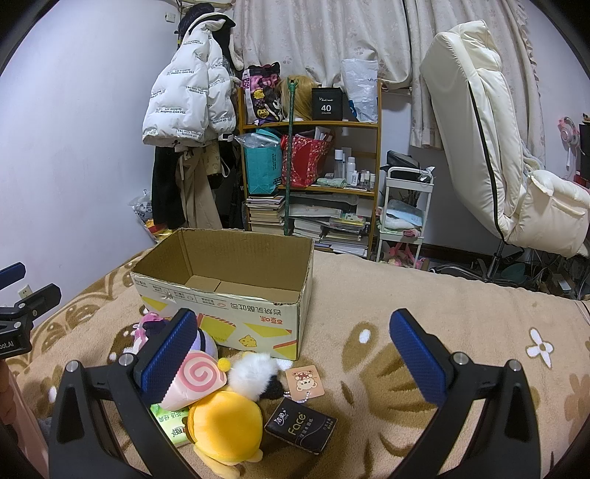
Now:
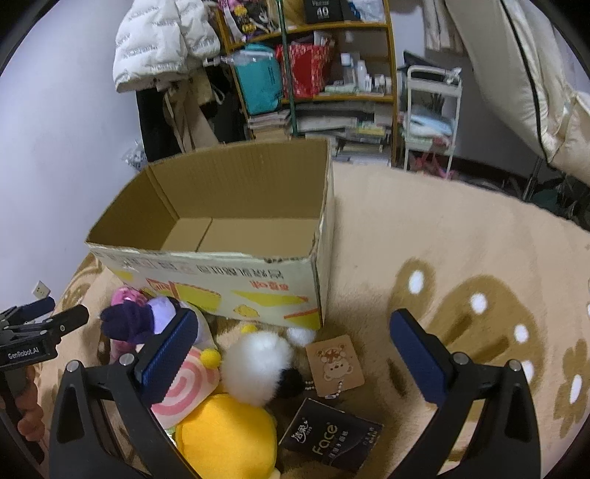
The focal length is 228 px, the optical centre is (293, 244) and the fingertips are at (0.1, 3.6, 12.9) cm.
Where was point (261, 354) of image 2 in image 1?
[258, 362]
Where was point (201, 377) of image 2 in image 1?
[216, 374]
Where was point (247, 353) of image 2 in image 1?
[249, 362]
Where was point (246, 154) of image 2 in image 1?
[258, 239]
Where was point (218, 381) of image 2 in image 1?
[225, 381]
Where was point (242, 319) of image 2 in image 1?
[242, 349]
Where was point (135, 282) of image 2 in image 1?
[164, 311]
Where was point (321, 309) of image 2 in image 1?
[298, 345]
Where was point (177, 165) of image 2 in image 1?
[204, 235]
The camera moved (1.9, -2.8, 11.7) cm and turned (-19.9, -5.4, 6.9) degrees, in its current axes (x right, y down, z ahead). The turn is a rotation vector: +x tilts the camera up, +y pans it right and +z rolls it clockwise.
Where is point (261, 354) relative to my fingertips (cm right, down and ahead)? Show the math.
Match in image 1: (258, 362)
Lens distortion: too large to triangulate
Depth ≈ 14.8 cm
Right of the camera ≈ -2.3 cm
Down from the camera ≈ 7.8 cm
Offset = (right, down, depth) - fingertips = (-2.3, 7.8, 14.8) - (0.1, 3.6, 12.9) = (-2.4, 4.2, 1.9) cm
Between the fingers? no
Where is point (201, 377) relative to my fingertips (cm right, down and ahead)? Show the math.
Match in image 1: (216, 374)
Lens distortion: too large to triangulate
Depth ≈ 14.2 cm
Right of the camera ≈ -7.0 cm
Down from the camera ≈ 10.1 cm
Offset = (right, down, depth) - fingertips = (-7.0, 10.1, 14.2) - (0.1, 3.6, 12.9) = (-7.1, 6.5, 1.3) cm
Between the fingers? no
